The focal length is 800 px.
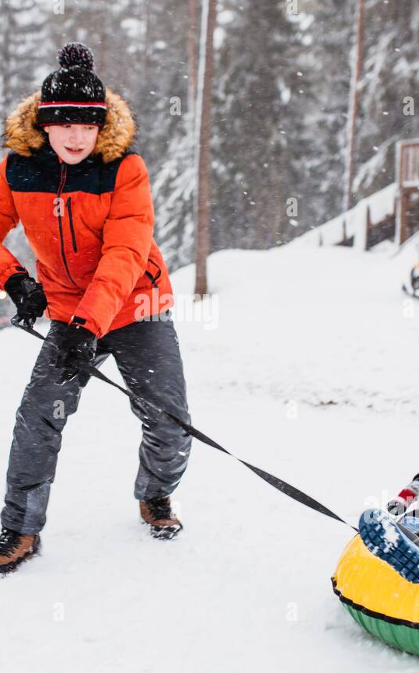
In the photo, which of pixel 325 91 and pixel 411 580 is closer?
pixel 411 580

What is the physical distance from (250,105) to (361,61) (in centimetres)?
500

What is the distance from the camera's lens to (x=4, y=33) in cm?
3019

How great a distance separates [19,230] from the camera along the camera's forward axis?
121 ft

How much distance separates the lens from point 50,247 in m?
3.61

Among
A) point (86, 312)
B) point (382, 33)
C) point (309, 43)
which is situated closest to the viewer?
point (86, 312)

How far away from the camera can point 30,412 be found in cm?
355

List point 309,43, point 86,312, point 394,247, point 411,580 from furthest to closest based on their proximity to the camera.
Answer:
point 309,43
point 394,247
point 86,312
point 411,580

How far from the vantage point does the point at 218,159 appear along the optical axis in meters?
26.2

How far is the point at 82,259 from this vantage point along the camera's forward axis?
363cm

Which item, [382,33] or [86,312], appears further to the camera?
[382,33]

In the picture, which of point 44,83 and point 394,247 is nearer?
point 44,83

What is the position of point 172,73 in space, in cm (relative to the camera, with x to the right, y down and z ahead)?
(-129, -922, 2822)

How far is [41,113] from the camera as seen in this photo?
345 cm

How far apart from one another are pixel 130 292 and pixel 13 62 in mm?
29595

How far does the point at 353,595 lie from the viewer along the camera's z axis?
2773 millimetres

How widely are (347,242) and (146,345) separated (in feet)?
54.4

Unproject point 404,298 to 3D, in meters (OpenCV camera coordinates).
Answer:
(2.96, -0.58, 12.31)

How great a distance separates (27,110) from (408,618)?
2597 millimetres

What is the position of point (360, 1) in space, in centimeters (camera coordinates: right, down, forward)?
(378, -842, 2043)

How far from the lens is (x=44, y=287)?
12.6ft

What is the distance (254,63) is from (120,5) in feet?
22.5

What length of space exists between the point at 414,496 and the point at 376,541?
0.62m
